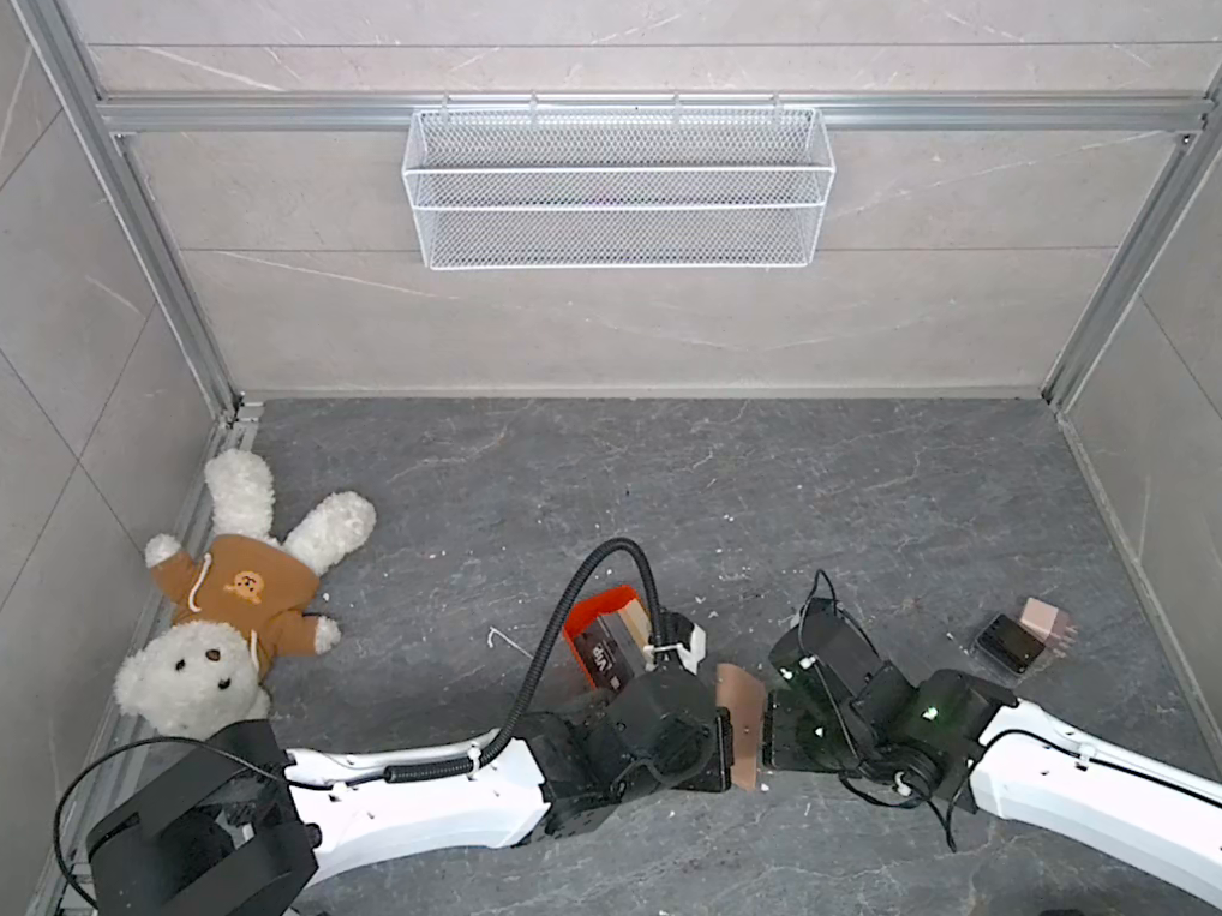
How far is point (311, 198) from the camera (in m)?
1.033
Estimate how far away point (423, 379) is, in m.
1.255
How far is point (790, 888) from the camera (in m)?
0.823
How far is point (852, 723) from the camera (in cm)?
62.5
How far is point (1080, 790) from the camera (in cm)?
51.1
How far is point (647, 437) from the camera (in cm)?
118.7
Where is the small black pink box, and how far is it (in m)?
(1017, 645), 0.960 m
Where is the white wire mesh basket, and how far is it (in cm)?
(725, 214), 100.4 cm
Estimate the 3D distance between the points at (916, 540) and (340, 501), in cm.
69.9
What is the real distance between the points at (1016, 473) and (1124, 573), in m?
0.175
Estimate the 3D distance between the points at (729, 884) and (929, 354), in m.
0.758
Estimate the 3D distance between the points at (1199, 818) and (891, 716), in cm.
19.7
